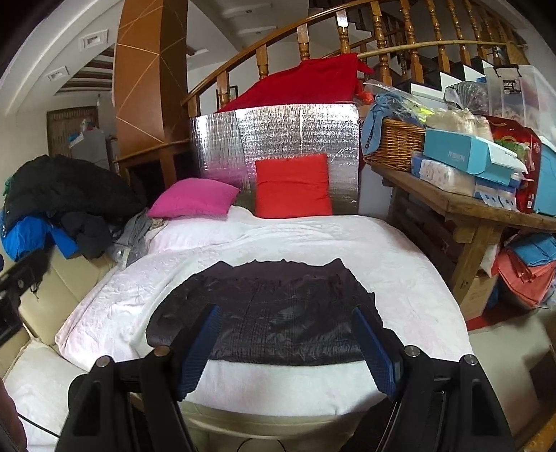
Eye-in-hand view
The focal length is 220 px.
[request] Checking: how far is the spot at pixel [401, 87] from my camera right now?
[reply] 1095 millimetres.
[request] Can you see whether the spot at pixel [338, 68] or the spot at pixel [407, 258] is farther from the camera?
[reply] The spot at pixel [338, 68].
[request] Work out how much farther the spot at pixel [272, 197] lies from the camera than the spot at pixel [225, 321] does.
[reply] 754 millimetres.
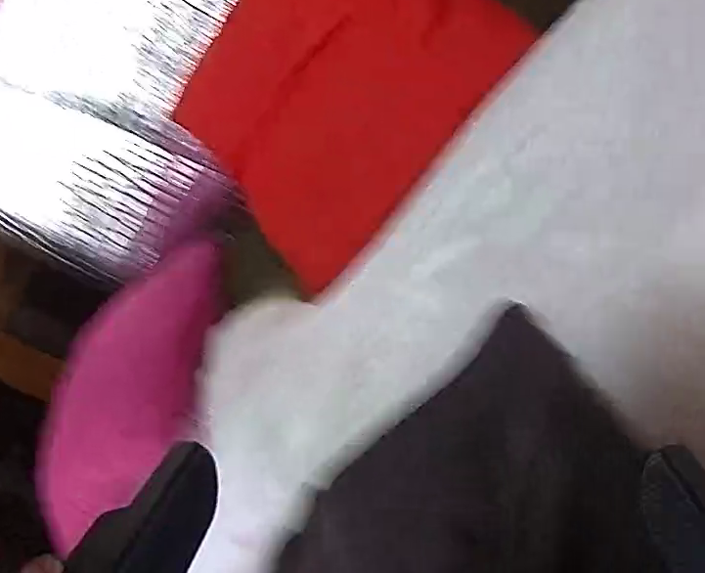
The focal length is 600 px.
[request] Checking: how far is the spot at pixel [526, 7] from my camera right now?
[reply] 692 millimetres.
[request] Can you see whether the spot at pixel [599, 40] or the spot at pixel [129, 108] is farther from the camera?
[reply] The spot at pixel [129, 108].
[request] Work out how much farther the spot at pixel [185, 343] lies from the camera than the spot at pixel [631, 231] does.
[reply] 434 millimetres.
